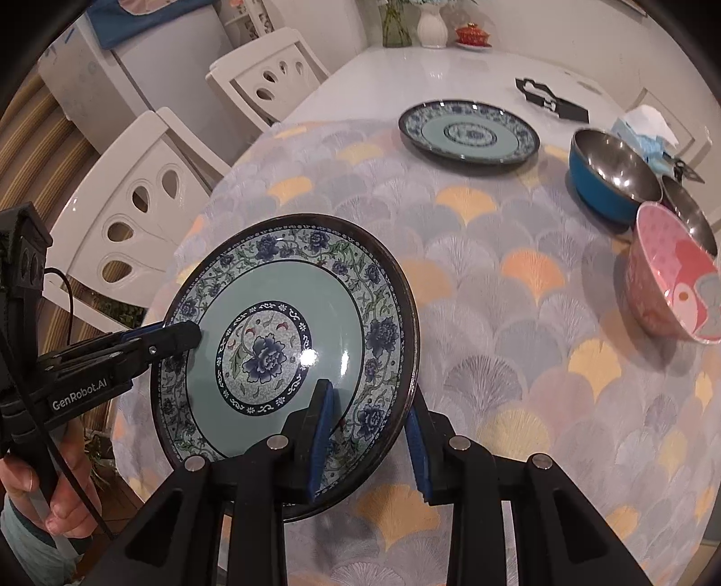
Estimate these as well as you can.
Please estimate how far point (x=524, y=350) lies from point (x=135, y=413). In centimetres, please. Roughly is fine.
38 centimetres.

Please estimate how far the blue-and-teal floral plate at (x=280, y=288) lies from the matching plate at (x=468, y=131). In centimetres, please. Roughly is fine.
30 centimetres.

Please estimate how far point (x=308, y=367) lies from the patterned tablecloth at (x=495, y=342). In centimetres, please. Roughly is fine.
13 centimetres.

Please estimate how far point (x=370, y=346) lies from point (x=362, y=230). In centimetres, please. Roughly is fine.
6 centimetres.

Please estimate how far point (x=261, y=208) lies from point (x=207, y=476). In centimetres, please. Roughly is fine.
28 centimetres.

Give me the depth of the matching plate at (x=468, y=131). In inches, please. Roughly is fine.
11 inches.

